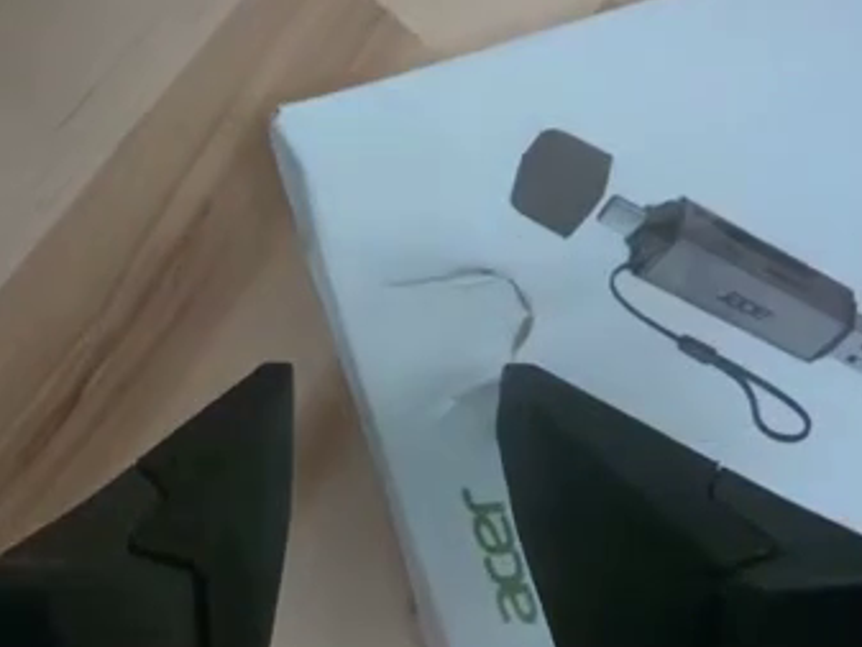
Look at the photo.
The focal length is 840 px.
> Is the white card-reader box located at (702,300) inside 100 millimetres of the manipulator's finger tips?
yes
